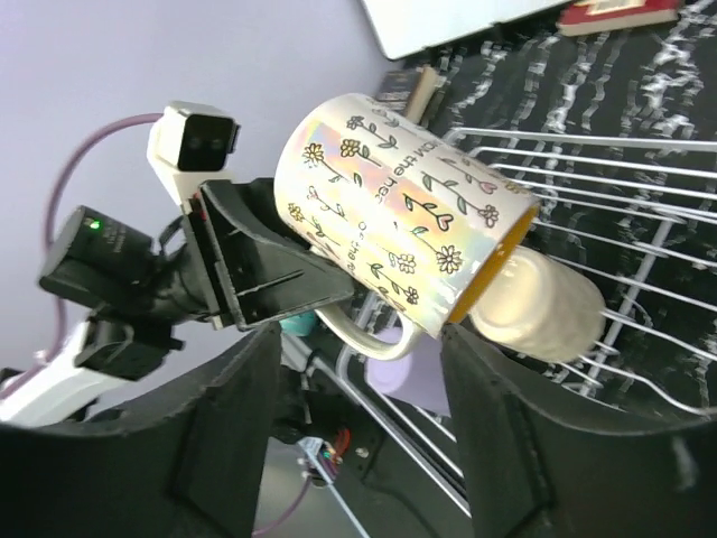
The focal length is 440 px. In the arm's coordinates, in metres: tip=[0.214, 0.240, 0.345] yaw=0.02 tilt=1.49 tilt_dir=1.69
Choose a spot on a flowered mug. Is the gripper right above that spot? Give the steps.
Flowered mug: at (424, 223)
Spot straight below the gripper: (686, 450)
Error right in the picture ≈ 0.006 m (as if seen from straight overhead; perspective puts the point's pixel left of the landing spot)
Error up in the picture ≈ 0.060 m
Picture right, in the arm's axes = (cos(yaw), sin(yaw)) = (cos(0.02), sin(0.02)) = (1.000, 0.020)
Picture up, in the arm's axes = (-sin(yaw), cos(yaw)) = (-0.020, 1.000)
Move = error right * picture right + error up * picture up = 0.006 * (1.000, 0.020) + 0.060 * (-0.020, 1.000) = (0.005, 0.060) m
Target = tip + move = (0.214, 0.240) + (0.005, 0.060) = (0.219, 0.300) m
Length of the move = sqrt(0.005^2 + 0.060^2) = 0.060 m
Lined up (within 0.02 m)? 0.060 >= 0.02, so no
